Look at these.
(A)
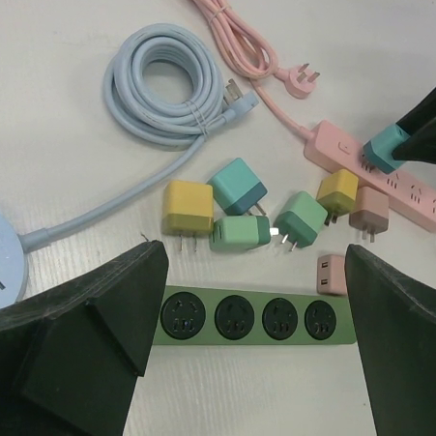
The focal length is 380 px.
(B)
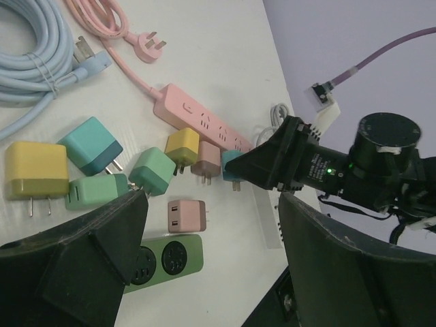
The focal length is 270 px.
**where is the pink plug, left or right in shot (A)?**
Right.

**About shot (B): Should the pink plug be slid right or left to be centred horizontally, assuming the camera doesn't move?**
Right.

